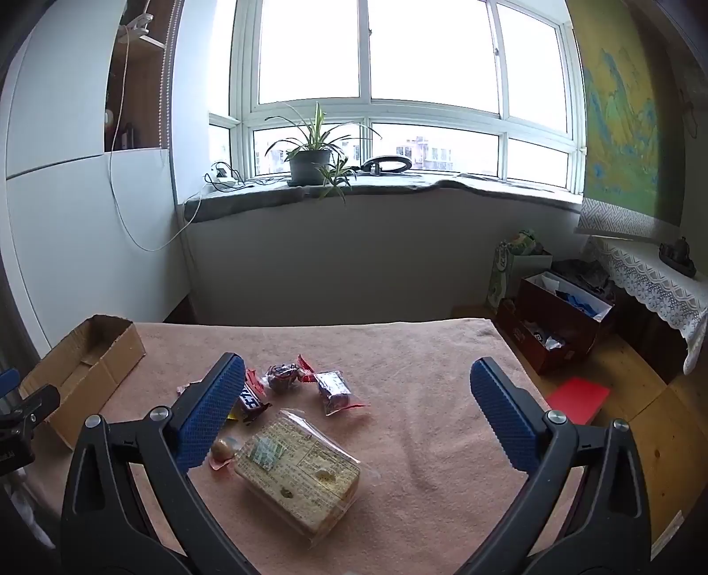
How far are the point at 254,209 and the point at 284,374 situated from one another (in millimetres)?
615

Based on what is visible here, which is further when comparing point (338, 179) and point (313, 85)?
point (313, 85)

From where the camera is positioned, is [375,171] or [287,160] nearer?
[287,160]

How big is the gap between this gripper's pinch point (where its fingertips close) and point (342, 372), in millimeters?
253

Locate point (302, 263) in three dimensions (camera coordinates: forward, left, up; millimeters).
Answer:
(861, 168, 51)

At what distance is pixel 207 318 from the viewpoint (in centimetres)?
93.7

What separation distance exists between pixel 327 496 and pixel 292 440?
0.06m

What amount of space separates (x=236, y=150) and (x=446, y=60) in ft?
4.56

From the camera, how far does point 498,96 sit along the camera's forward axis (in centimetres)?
129.2

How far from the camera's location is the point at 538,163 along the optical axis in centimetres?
146.5

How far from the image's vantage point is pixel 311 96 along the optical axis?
1290mm

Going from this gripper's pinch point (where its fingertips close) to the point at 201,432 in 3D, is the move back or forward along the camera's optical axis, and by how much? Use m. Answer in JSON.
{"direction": "back", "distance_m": 0.060}

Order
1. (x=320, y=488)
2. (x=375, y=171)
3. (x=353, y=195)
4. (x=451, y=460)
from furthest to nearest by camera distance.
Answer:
(x=375, y=171) > (x=353, y=195) > (x=451, y=460) > (x=320, y=488)

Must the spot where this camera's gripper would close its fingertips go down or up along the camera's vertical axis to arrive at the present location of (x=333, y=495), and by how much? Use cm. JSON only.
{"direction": "down", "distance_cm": 13.7}

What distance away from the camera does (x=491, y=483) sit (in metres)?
0.19

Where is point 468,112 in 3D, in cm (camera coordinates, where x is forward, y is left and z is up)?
(132.7, -68.7, 101.5)

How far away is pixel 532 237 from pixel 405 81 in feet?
3.87

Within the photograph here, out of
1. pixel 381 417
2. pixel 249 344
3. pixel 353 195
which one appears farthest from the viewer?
pixel 353 195

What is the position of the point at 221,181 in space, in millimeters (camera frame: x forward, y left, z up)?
(1003, 568, 417)

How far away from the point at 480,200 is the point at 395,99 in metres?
0.96

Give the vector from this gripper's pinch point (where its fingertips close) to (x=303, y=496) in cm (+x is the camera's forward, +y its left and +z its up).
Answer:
(4.1, 4.4, -14.4)

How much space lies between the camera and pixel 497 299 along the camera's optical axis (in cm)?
88.9

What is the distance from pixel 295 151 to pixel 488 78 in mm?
1467

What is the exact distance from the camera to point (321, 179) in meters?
0.83

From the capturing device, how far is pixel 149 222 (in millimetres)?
627

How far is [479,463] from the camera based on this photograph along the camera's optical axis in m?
0.21

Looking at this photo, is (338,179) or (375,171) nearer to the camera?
(338,179)
